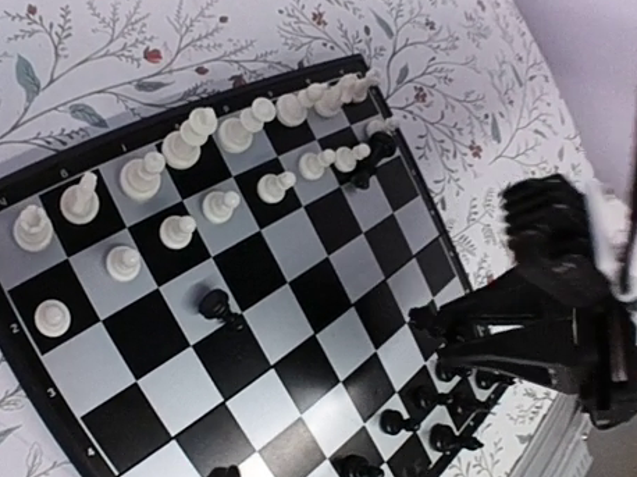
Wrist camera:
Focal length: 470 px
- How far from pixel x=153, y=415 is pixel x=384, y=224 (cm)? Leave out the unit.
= 18.0
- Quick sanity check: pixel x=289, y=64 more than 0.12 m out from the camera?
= Yes
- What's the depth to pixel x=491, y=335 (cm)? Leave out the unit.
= 21.6
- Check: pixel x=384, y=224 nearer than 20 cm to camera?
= No
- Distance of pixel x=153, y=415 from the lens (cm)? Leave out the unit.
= 19.8
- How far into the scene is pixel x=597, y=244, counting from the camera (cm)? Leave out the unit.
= 14.8
